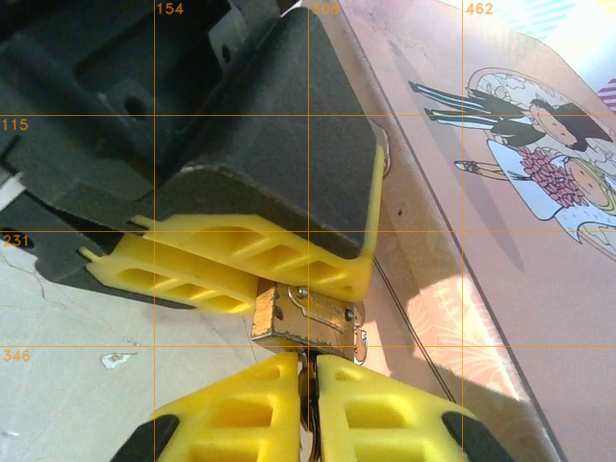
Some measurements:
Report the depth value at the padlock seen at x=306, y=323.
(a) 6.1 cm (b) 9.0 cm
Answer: (b) 9.0 cm
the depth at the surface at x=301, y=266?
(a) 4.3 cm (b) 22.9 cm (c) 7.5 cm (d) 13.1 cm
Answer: (c) 7.5 cm
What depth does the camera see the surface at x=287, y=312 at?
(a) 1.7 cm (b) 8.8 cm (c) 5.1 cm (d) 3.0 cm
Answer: (b) 8.8 cm
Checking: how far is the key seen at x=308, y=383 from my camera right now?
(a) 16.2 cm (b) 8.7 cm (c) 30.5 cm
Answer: (b) 8.7 cm
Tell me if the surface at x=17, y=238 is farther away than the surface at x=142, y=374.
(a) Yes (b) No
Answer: (b) No
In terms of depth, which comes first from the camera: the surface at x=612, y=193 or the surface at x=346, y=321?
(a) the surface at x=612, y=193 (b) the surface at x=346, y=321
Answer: (b) the surface at x=346, y=321
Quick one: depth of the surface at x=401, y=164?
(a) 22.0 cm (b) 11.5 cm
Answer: (b) 11.5 cm
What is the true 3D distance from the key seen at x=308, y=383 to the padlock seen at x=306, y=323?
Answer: 1.3 cm
